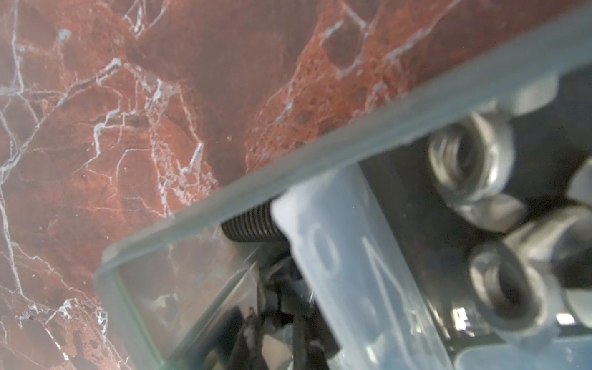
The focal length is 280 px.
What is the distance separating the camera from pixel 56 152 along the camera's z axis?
141 mm

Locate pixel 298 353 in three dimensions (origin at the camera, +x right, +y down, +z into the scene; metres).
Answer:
(0.000, 0.041, 0.077)

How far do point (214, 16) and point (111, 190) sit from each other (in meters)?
0.10

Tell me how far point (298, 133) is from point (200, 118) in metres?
0.04

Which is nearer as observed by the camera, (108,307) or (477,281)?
(477,281)

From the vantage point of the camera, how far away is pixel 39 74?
0.13 metres

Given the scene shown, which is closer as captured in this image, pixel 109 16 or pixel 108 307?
pixel 109 16

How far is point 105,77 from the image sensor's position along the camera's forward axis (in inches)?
4.54

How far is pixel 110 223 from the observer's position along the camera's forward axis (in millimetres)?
142

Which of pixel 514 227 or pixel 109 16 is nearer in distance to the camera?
pixel 514 227

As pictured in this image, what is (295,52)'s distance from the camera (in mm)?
87

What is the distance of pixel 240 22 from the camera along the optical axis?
3.53 inches

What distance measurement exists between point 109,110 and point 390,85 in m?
0.12

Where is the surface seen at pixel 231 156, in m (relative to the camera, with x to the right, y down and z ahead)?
(-0.025, -0.010, 0.106)

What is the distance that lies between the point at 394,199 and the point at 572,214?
0.128 ft

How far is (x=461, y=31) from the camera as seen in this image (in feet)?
0.24

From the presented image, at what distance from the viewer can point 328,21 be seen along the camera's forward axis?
0.08m
